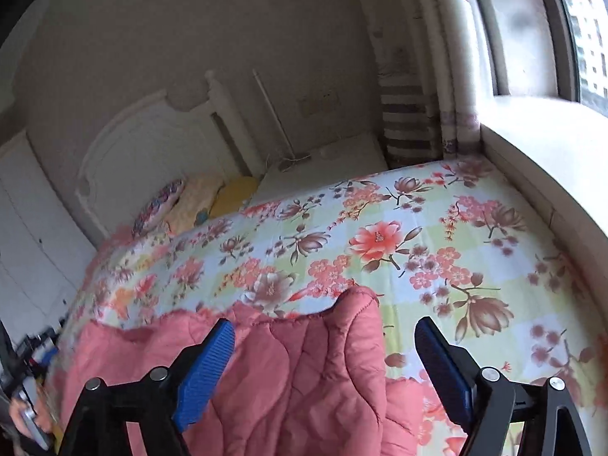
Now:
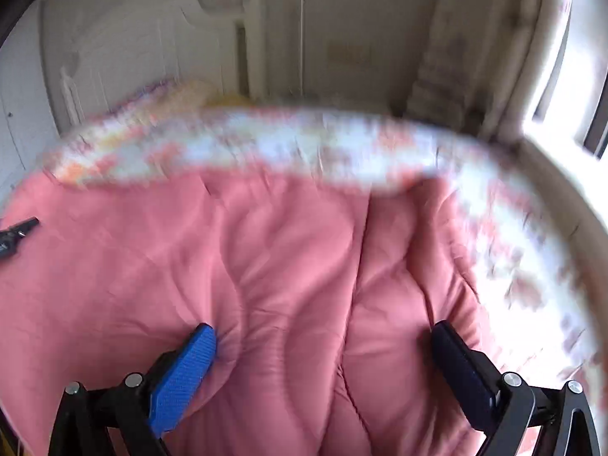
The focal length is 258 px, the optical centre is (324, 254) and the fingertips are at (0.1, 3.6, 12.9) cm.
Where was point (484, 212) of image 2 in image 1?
[441, 247]
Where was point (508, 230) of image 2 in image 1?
[469, 254]
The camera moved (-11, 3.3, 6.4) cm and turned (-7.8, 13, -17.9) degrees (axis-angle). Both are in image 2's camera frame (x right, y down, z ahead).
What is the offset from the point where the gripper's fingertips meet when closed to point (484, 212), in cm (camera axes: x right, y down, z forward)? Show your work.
Same point in image 1: (441, 247)
Lens distortion: too large to triangulate
Depth ~ 26.0 cm
Right of the camera ~ 18.9 cm
Down from the camera ~ -4.9 cm
Offset = (right, down, depth) - fingertips = (18.9, -4.9, 26.0) - (0.1, 3.6, 12.9) = (18.8, -8.5, 13.1) cm
Is that point where the fingertips would close? no
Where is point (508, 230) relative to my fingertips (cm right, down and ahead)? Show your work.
Same point in image 1: (469, 254)
Lens distortion: too large to triangulate
Depth ~ 24.3 cm
Right of the camera ~ 21.4 cm
Down from the camera ~ -2.7 cm
Offset = (right, down, depth) - fingertips = (21.4, -2.7, 24.3) - (0.1, 3.6, 12.9) = (21.3, -6.3, 11.4) cm
Is that point where the fingertips would close? no
